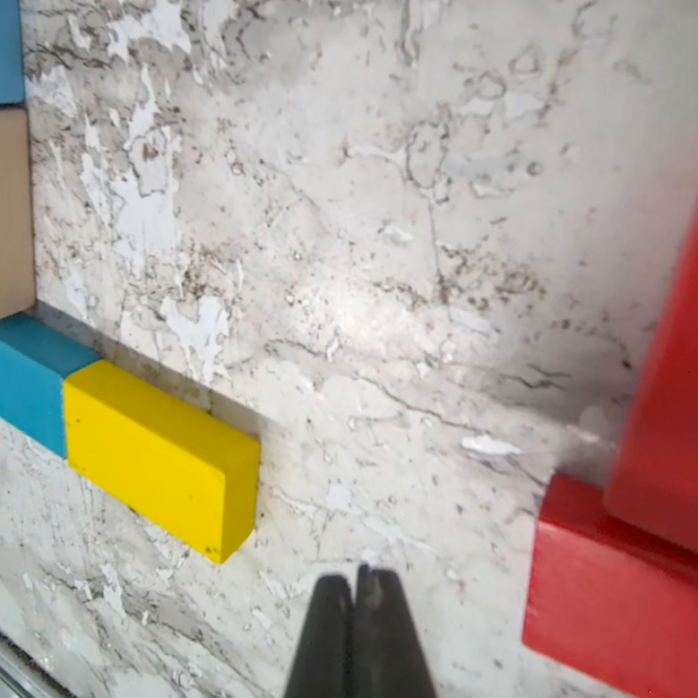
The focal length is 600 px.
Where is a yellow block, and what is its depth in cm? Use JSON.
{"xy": [177, 465], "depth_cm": 15.7}
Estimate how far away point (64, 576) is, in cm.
23.6
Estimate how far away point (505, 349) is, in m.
0.119
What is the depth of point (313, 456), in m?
0.153
